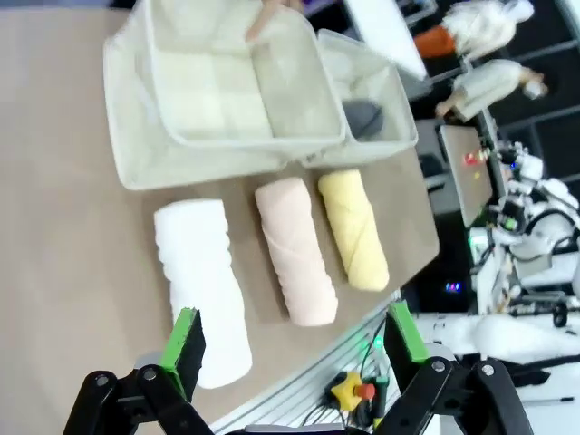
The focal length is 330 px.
Looking at this photo, is point column 90, row 256 or point column 523, row 107 farther from where the picture was taken?
Answer:
point column 523, row 107
Find a white towel and give the pixel.
Answer:
column 205, row 282
Find the depth of point column 117, row 276. No need to be exact. Say it as you would aloud.
Answer:
thirty-three centimetres
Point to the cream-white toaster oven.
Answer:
no cream-white toaster oven visible
